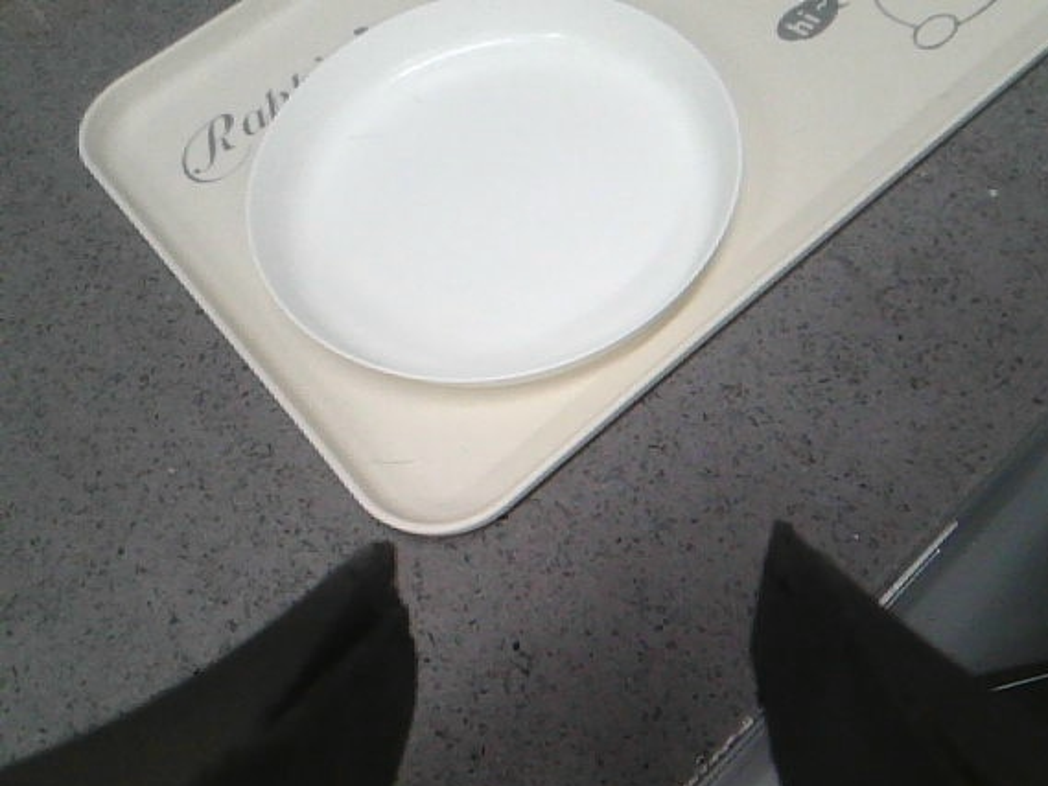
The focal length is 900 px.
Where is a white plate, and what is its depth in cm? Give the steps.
Pixel: (501, 179)
Edges: (249, 191), (735, 191)
Size in pixels = 735 - 249 = 486 px
True size ≈ 18.1 cm
Depth = focal length * true size / size in pixels = 900 * 18.1 / 486 = 33.5 cm
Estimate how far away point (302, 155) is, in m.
0.359
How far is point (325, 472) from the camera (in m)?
0.309
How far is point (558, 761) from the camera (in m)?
0.258
